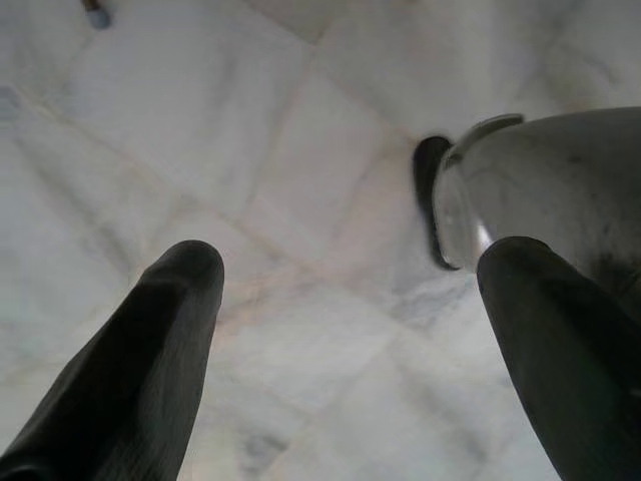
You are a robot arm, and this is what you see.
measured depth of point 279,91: 57 cm.
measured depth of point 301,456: 67 cm.
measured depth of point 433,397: 63 cm.
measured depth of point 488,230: 17 cm.
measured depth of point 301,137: 58 cm.
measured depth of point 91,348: 6 cm.
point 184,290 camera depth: 8 cm.
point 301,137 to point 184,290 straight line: 52 cm.
